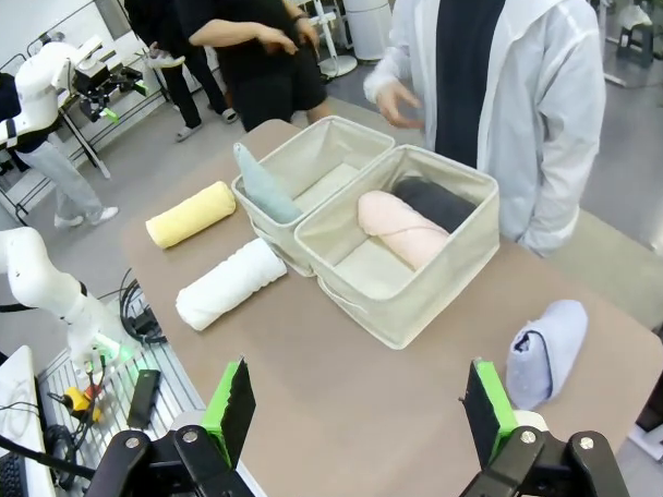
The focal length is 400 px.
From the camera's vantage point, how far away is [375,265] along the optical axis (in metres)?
0.720

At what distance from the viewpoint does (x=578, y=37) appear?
426mm

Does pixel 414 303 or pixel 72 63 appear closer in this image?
pixel 414 303

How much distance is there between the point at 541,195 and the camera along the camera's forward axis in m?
0.640

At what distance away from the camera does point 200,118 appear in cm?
324.7

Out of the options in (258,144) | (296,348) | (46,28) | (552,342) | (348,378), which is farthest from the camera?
(46,28)

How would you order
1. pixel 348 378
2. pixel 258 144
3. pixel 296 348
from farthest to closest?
pixel 258 144 → pixel 296 348 → pixel 348 378

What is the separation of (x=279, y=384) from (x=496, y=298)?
0.385m

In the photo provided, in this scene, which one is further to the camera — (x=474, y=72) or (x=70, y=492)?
(x=70, y=492)

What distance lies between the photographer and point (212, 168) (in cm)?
108.8

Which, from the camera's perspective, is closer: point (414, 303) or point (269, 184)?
point (414, 303)

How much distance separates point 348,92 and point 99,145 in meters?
2.820

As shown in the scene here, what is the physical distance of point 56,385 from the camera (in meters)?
0.908

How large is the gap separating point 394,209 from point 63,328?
93.66 inches

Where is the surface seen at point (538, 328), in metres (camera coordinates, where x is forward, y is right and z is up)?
(0.383, 0.223, -0.086)

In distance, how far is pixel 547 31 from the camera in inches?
17.75

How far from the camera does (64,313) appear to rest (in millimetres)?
783

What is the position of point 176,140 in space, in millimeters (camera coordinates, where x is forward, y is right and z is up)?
(3305, -1400, 981)

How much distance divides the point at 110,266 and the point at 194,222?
1.909 m

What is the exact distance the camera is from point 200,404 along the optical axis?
2.590 ft

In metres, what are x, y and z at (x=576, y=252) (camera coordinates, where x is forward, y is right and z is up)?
(1.612, 1.143, -0.012)

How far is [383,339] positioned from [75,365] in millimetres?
810

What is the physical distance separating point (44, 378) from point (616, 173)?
108.24 inches
